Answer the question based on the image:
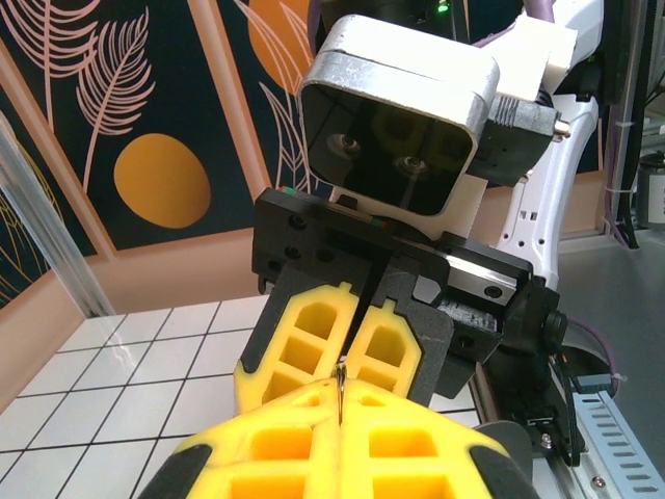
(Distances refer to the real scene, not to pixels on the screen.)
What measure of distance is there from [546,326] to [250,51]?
55.1cm

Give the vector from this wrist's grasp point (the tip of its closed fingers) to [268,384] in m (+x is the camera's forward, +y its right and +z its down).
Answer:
(0.021, -0.019, 0.003)

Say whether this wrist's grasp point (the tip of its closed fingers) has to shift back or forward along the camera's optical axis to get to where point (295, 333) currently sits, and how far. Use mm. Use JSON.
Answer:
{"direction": "forward", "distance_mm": 29}

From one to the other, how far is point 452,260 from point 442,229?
0.041ft

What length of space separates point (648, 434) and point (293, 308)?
1.512 feet

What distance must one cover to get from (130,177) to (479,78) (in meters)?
0.769

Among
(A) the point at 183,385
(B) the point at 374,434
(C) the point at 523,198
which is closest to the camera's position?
(B) the point at 374,434

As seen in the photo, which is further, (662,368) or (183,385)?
(183,385)

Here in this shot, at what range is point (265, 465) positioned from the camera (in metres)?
0.059

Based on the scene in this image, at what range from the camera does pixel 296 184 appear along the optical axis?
2.403 feet

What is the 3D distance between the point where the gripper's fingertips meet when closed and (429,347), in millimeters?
40

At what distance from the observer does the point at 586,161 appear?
0.659 meters

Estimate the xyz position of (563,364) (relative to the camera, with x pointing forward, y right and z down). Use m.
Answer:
(0.485, 0.277, 0.134)

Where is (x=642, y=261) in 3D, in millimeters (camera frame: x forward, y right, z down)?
(626, 481, 15)

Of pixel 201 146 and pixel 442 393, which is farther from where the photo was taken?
pixel 201 146

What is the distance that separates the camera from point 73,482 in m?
0.495

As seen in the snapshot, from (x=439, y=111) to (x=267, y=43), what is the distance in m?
0.610

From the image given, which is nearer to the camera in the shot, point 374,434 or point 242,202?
point 374,434

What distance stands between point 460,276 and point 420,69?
0.078m

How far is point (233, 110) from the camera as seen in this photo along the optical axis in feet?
2.205

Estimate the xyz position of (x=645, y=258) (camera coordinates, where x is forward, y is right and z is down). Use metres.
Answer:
(0.632, 0.490, 0.010)

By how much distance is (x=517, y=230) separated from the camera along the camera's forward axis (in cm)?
41.3

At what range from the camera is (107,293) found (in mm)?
877

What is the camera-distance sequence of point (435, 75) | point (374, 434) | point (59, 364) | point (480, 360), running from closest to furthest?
point (374, 434), point (435, 75), point (480, 360), point (59, 364)

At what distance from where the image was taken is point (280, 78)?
64.2cm

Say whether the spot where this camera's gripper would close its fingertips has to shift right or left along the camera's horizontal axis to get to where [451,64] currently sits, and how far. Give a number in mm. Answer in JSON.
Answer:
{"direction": "right", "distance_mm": 26}

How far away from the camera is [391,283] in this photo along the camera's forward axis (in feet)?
0.429
